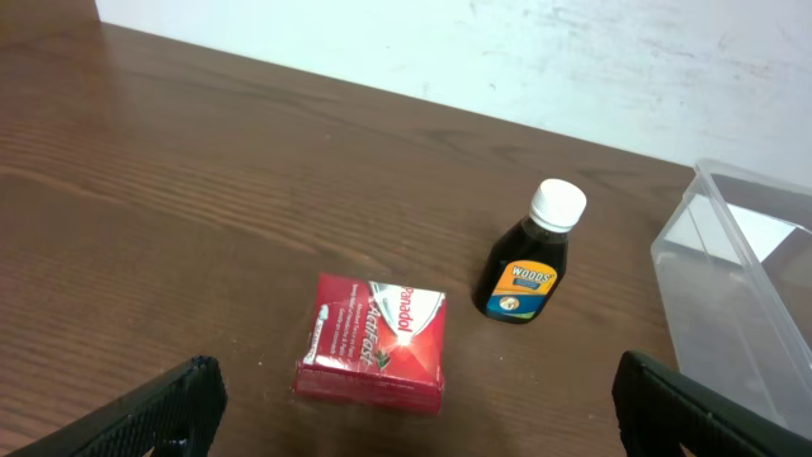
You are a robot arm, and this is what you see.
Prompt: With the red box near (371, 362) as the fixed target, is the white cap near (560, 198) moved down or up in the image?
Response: Down

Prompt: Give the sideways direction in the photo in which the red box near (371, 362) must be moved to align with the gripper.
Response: Right

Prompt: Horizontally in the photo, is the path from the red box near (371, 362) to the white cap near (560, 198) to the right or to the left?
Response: Right

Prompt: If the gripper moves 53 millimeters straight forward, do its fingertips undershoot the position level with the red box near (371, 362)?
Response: Yep

